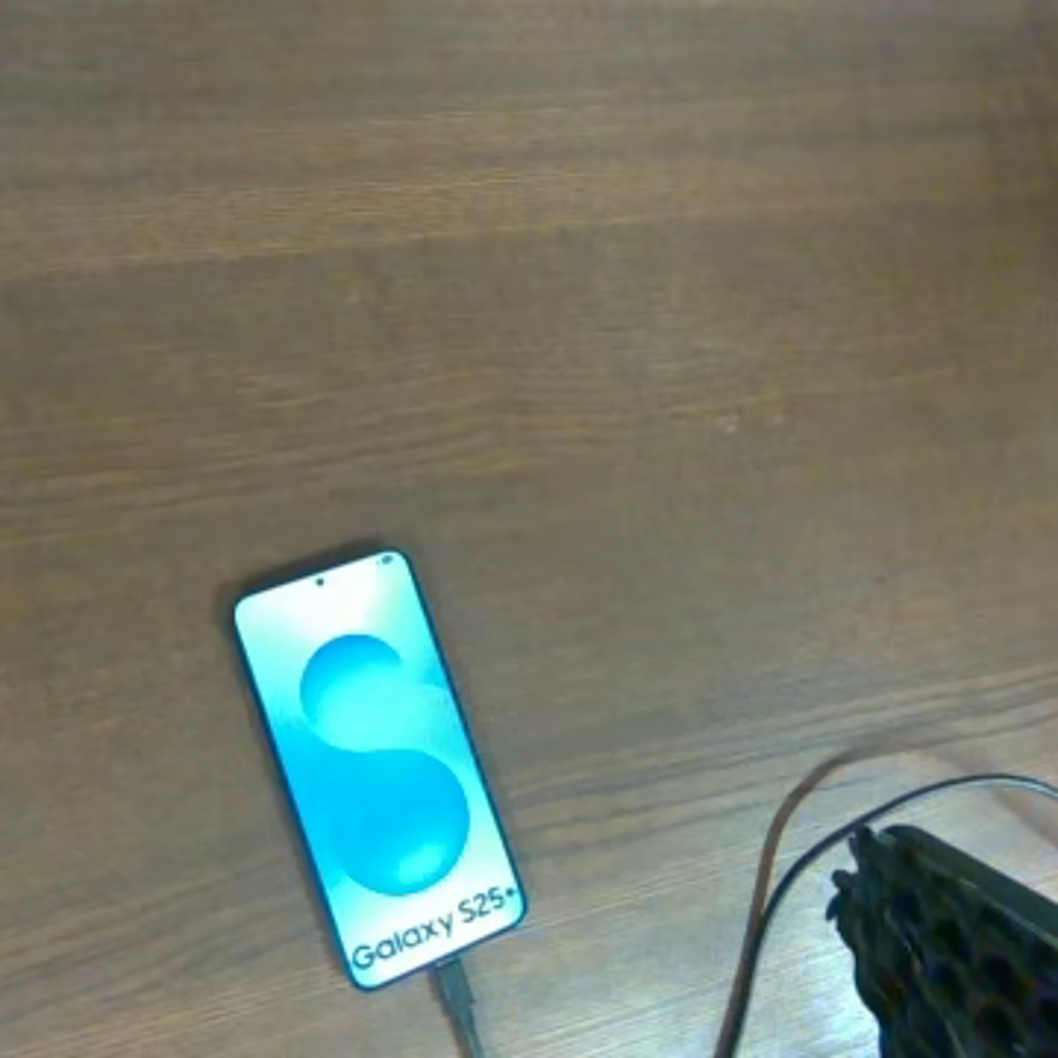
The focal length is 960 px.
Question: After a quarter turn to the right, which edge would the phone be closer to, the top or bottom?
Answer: top

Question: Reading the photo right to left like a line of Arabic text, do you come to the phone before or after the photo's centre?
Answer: after

